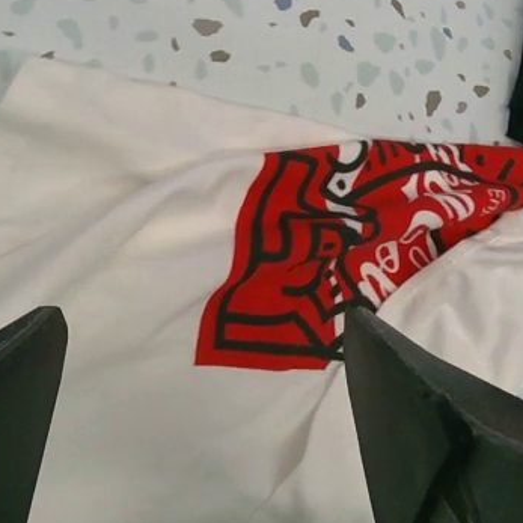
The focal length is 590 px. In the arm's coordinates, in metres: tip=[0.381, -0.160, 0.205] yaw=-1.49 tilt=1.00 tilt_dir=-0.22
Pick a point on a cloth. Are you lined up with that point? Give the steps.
Cloth: pixel (202, 244)
Where the gripper would land, going straight down: (63, 298)
Gap right in the image ~ 0.084 m
Gap up in the image ~ 0.032 m
Image right, in the arm's axes = (cos(yaw), sin(yaw)) = (cos(-1.49), sin(-1.49)) = (0.081, -0.997)
Image up, in the arm's axes = (-sin(yaw), cos(yaw)) = (0.997, 0.081)
Move = gap right * image right + gap up * image up = 0.084 * (0.081, -0.997) + 0.032 * (0.997, 0.081) = (0.039, -0.081) m
New position = tip + move = (0.381, -0.160) + (0.039, -0.081) = (0.420, -0.241) m
Length of the move = sqrt(0.039**2 + (-0.081)**2) = 0.090 m
Lined up (within 0.02 m)? 0.090 >= 0.02, so no
